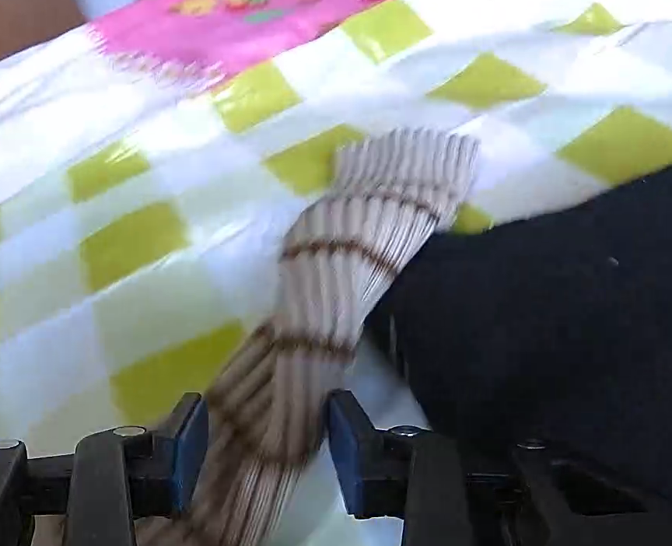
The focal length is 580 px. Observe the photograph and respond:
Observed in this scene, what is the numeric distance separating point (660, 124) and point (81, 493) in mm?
301

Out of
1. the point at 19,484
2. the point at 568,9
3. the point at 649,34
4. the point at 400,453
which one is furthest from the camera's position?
the point at 568,9

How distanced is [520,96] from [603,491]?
0.936 feet

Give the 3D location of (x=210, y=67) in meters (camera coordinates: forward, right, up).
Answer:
(0.419, -0.094, 0.159)

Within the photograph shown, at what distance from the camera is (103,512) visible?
67 mm

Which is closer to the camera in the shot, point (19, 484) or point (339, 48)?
point (19, 484)

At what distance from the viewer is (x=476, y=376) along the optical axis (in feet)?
0.517

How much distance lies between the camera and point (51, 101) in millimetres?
436

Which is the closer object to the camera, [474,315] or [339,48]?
[474,315]

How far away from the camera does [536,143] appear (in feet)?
0.916

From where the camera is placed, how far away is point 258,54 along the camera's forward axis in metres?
0.417

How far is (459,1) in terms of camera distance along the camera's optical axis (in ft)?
1.331

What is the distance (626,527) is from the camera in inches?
2.45

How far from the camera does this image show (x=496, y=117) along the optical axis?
308mm

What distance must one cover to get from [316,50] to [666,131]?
25.2 cm

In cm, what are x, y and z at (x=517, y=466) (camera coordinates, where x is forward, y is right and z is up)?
(8.3, 2.8, -2.9)

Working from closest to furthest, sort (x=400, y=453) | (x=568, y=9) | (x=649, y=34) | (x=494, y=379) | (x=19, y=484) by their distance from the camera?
(x=19, y=484), (x=400, y=453), (x=494, y=379), (x=649, y=34), (x=568, y=9)

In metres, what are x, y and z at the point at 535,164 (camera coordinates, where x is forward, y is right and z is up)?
(0.266, 0.097, 0.052)

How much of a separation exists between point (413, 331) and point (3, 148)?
15.19 inches

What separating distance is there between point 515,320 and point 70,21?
2096mm

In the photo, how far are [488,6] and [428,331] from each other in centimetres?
32.3

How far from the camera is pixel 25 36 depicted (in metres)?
1.702
